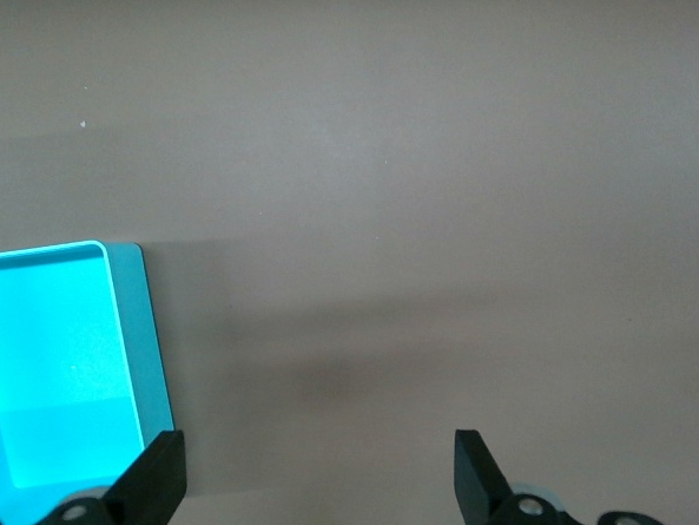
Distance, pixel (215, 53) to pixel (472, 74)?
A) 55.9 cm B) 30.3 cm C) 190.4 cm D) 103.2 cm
B
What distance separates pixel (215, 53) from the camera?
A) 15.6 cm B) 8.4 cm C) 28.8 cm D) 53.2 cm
D
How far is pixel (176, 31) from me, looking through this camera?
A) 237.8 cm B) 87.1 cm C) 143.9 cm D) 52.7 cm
D
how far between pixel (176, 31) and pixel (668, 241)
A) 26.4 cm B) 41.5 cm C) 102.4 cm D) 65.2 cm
D
